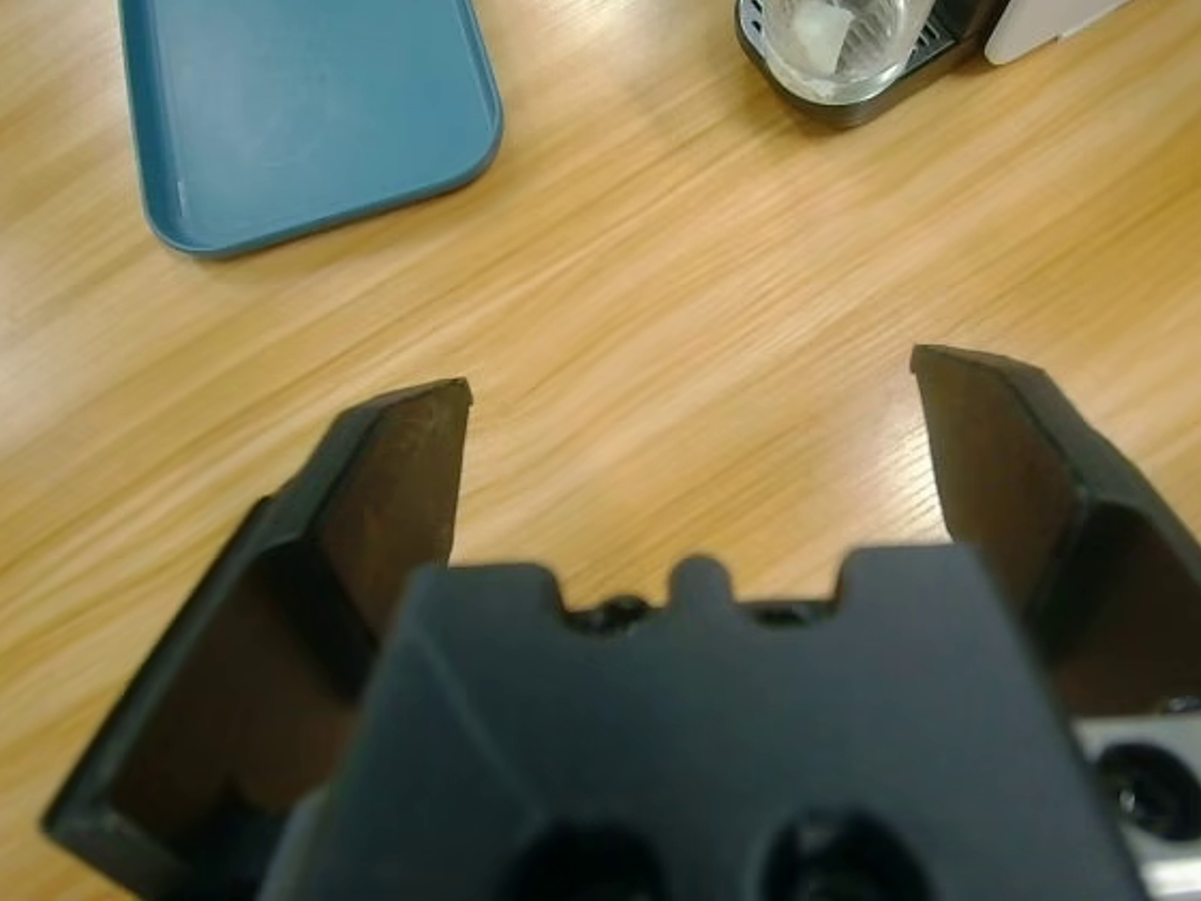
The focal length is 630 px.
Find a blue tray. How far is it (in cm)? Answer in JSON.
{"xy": [313, 88], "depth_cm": 30.7}
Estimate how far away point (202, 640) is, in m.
0.063
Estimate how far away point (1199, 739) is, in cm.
4.9
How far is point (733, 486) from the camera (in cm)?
26.9
